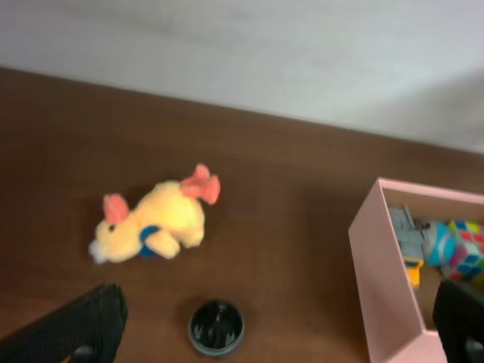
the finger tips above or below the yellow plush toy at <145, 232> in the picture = below
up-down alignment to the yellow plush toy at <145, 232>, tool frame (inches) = down 4.9
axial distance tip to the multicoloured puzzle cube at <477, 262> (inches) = 9.9
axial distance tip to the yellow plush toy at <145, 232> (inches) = 8.4
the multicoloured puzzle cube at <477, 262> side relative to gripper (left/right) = right
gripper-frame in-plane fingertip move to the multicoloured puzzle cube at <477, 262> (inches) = right 9.5, down 7.7
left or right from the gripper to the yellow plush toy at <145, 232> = left
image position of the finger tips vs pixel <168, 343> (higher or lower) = higher
